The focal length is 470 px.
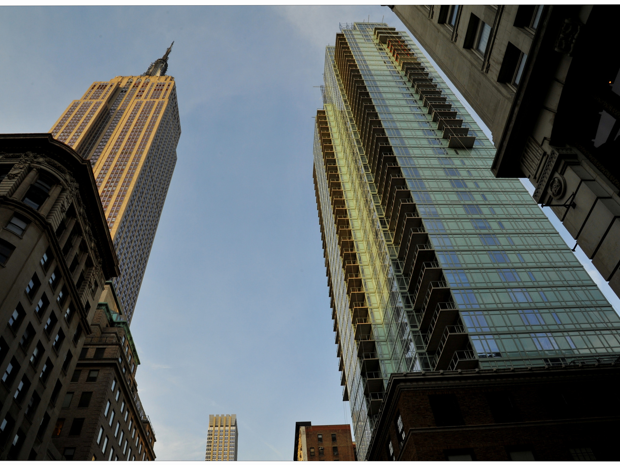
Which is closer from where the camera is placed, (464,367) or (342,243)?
(464,367)

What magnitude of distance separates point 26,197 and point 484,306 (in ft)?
134

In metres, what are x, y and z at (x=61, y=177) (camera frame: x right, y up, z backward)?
(-22.84, 5.05, -42.56)

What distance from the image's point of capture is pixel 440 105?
2866 inches

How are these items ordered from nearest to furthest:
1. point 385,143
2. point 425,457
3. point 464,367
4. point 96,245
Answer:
point 425,457 < point 464,367 < point 96,245 < point 385,143

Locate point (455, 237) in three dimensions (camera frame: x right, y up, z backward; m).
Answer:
(15.37, -0.57, -49.72)

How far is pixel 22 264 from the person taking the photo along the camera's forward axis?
34.1m

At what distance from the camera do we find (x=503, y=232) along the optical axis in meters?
51.5

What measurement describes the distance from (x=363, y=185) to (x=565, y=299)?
33.8 metres

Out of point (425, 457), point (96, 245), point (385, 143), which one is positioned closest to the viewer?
point (425, 457)

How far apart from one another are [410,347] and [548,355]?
11.7 m

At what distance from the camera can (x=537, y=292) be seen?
4440 cm

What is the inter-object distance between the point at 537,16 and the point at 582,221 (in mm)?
8555

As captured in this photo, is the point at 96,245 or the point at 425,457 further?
the point at 96,245

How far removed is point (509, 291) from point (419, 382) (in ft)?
51.7

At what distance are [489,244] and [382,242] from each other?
1273cm

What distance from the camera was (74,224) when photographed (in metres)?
44.7

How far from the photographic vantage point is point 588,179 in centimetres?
1795

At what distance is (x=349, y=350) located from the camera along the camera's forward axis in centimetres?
6494

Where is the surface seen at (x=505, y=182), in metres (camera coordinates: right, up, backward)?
(24.54, 6.24, -59.09)

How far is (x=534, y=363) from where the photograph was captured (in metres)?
37.4

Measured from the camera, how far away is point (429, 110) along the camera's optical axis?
238 feet

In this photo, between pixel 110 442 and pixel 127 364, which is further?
pixel 127 364
